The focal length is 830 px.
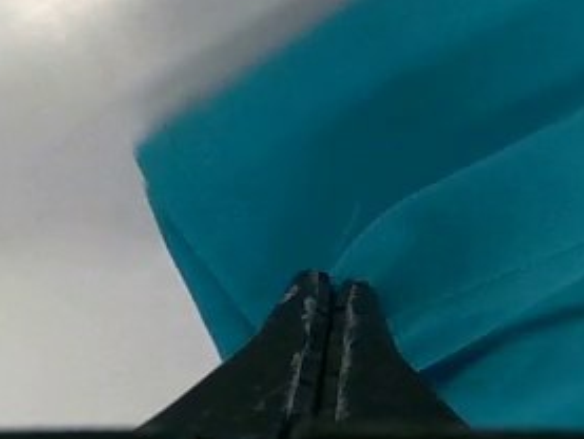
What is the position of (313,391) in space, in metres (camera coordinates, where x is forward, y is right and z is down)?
(0.094, 0.003, 0.019)

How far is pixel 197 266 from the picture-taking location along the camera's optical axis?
20.9cm

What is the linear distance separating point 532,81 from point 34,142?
0.392 ft

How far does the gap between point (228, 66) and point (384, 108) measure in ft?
0.125

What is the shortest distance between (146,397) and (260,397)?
0.151 metres

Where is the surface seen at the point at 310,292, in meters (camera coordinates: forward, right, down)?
(0.135, 0.003, 0.012)

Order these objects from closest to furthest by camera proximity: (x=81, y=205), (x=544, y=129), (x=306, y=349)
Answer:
1. (x=306, y=349)
2. (x=544, y=129)
3. (x=81, y=205)

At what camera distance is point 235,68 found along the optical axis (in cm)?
19.8

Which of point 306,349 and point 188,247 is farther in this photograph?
point 188,247

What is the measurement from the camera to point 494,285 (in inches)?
7.57

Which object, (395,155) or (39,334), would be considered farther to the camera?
(39,334)

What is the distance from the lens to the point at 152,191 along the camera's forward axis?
0.675ft

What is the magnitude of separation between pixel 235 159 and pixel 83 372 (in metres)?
0.077

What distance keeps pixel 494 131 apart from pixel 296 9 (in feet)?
0.179

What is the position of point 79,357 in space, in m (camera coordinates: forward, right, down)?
(0.229, -0.057, 0.037)

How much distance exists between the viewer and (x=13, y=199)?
21.1cm

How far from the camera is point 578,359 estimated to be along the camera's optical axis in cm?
21.6

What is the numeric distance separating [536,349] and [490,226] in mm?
46

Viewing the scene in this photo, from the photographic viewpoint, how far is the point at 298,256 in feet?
0.669

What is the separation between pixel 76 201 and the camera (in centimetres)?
21.1

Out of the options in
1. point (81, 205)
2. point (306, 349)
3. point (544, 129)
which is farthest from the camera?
point (81, 205)

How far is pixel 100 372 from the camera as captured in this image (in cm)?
23.1
